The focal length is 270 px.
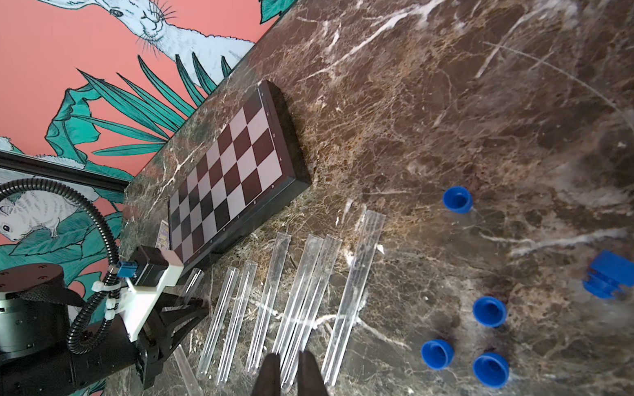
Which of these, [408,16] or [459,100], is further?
[408,16]

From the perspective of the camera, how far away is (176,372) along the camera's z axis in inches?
15.50

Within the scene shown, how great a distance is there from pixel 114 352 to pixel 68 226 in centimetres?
59.9

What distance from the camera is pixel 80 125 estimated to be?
55.3 cm

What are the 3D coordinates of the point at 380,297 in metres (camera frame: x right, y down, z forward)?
(0.050, 0.076, 0.228)

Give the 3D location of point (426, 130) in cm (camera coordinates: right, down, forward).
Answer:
(8.5, -4.9, 23.3)

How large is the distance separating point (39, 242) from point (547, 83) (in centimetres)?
93.8

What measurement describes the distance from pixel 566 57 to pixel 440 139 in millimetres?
77

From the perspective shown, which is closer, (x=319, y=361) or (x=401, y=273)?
(x=401, y=273)

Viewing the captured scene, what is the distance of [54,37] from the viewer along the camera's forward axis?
392 mm

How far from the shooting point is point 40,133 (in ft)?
1.80

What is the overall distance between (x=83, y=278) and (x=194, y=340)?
0.51 metres

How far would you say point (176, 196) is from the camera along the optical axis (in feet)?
1.45

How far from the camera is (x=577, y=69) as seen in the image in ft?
0.61

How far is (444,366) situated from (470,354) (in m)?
0.02

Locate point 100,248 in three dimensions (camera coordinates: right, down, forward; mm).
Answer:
(-606, 132, 694)

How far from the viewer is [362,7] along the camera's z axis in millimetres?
300

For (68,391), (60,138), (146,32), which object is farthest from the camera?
(60,138)

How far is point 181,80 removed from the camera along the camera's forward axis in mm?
503

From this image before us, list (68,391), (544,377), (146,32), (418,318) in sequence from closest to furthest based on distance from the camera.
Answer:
(544,377) → (418,318) → (68,391) → (146,32)

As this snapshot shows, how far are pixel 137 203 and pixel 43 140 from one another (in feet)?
0.79

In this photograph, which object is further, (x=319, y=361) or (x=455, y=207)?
(x=319, y=361)

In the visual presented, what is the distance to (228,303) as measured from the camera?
347 mm
